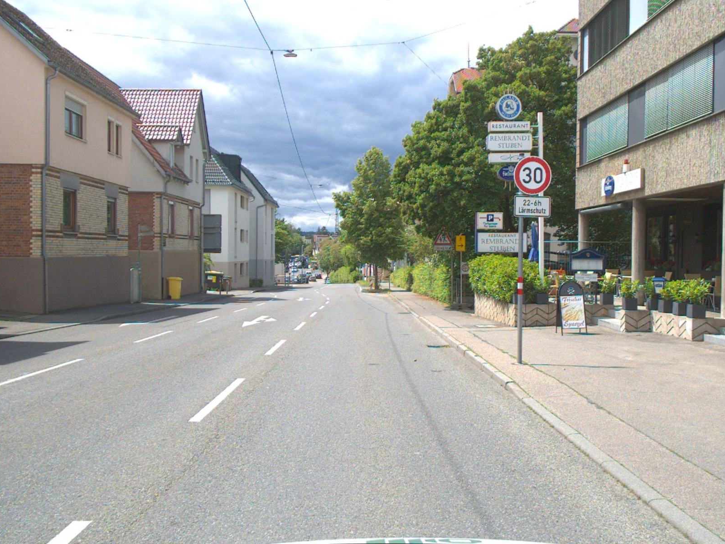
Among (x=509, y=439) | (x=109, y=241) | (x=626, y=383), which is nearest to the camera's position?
(x=509, y=439)

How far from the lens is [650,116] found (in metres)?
19.7

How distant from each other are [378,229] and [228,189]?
12254 mm

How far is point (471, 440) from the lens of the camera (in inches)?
275

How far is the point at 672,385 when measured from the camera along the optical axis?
935 cm

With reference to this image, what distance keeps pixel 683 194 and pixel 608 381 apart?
1106 cm

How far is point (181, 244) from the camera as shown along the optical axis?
4038 centimetres

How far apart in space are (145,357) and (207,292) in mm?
34526

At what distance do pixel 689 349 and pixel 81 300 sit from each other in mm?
20316

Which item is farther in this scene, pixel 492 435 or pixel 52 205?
pixel 52 205

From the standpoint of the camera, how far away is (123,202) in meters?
30.8

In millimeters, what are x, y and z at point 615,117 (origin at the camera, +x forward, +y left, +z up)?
(22436, -7835, 4559)

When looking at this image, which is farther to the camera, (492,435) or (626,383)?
(626,383)

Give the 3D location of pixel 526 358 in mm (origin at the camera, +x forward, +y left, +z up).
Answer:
(12190, -2756, -1387)

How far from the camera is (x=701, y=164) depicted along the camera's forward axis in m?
16.4

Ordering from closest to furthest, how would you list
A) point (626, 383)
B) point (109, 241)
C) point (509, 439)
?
point (509, 439) < point (626, 383) < point (109, 241)

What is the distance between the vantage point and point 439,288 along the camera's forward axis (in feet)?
116

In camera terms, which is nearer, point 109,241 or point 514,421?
point 514,421

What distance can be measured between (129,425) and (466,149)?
22.4m

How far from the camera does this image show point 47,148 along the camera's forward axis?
23.1m

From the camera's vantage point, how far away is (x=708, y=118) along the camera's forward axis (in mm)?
15941

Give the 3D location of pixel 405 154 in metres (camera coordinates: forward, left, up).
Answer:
(30.97, -1.82, 4.73)

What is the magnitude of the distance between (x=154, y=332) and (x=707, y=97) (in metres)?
14.3
